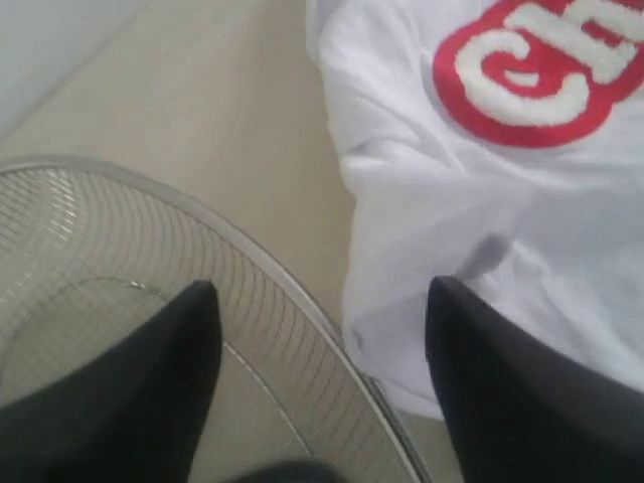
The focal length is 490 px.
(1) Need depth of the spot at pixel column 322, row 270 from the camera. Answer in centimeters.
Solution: The spot at pixel column 322, row 270 sits about 24.2 centimeters away.
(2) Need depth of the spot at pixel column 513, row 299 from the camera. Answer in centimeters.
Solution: The spot at pixel column 513, row 299 sits about 21.4 centimeters away.
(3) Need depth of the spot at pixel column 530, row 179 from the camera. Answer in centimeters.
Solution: The spot at pixel column 530, row 179 sits about 22.5 centimeters away.
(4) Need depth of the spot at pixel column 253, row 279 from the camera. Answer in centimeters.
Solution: The spot at pixel column 253, row 279 sits about 24.8 centimeters away.
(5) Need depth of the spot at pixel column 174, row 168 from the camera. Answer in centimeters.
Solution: The spot at pixel column 174, row 168 sits about 28.4 centimeters away.
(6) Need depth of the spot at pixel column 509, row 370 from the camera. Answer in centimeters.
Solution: The spot at pixel column 509, row 370 sits about 8.4 centimeters away.
